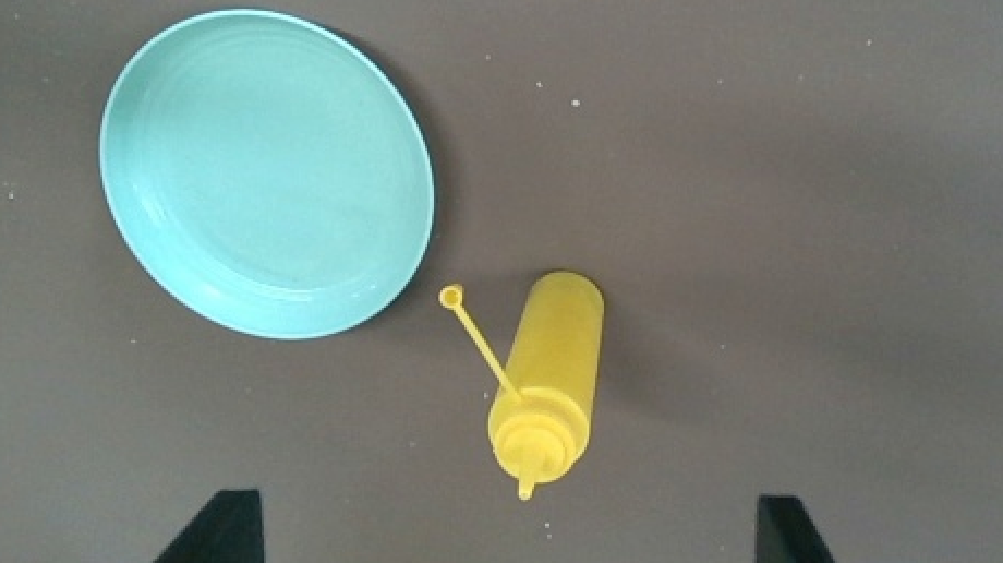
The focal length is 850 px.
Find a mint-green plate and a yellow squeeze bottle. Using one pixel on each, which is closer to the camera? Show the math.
Mint-green plate: pixel (267, 169), depth ≈ 50.7 cm
Yellow squeeze bottle: pixel (541, 409), depth ≈ 37.9 cm
Compare the depths: 37.9 < 50.7
Answer: yellow squeeze bottle
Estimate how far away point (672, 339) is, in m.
0.52
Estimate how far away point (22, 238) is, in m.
0.54
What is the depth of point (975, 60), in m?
0.46
